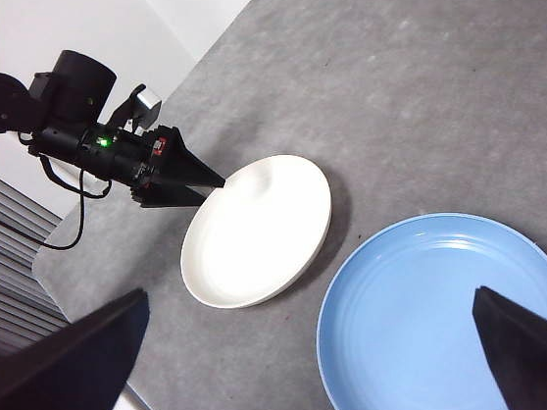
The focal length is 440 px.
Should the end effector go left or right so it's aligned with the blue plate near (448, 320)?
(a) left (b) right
b
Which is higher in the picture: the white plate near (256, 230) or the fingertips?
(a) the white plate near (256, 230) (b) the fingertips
a
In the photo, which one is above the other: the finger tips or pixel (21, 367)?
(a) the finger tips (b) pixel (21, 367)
a
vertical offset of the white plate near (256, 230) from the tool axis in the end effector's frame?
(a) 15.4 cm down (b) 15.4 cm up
a
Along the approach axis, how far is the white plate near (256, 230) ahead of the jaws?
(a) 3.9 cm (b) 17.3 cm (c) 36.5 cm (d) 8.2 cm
c
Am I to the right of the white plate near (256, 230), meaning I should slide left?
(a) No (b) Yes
b
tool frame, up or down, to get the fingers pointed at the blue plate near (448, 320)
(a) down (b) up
a
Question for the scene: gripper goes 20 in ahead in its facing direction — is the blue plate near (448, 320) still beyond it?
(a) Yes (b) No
b
